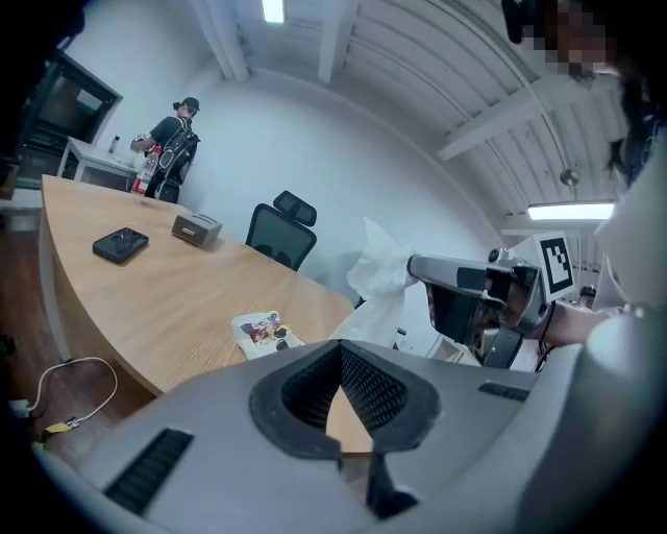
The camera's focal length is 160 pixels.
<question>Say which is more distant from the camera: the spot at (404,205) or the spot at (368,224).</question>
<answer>The spot at (404,205)</answer>
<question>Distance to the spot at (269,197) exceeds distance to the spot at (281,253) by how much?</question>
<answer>0.35 m</answer>
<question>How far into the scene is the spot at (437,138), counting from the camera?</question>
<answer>1.50 m</answer>
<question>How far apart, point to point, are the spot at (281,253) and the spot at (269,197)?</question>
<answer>0.76 m</answer>
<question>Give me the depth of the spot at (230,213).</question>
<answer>1.44 m</answer>
